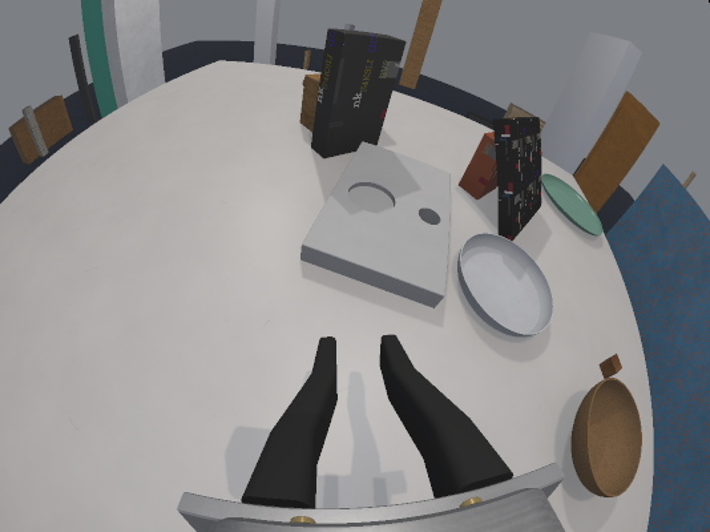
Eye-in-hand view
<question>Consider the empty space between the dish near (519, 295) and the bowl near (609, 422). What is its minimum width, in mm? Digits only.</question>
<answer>69</answer>
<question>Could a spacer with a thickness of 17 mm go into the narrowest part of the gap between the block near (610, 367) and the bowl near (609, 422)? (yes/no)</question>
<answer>Yes</answer>
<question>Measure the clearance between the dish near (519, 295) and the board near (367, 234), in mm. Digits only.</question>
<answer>12</answer>
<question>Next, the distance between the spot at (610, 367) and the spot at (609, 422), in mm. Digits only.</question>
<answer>59</answer>
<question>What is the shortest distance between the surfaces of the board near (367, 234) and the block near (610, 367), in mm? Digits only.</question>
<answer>211</answer>
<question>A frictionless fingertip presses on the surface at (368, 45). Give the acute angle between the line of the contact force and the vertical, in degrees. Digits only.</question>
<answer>90</answer>
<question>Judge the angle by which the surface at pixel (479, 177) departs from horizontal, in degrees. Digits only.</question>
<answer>90</answer>
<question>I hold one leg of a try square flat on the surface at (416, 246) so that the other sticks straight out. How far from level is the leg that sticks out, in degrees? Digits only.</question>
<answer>90</answer>
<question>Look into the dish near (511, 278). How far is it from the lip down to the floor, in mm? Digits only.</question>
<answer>14</answer>
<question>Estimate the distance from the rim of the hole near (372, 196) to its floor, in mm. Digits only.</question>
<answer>5</answer>
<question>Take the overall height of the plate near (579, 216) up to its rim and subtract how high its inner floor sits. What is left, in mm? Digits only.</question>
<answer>13</answer>
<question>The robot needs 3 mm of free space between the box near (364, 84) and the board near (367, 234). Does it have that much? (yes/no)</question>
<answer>Yes</answer>
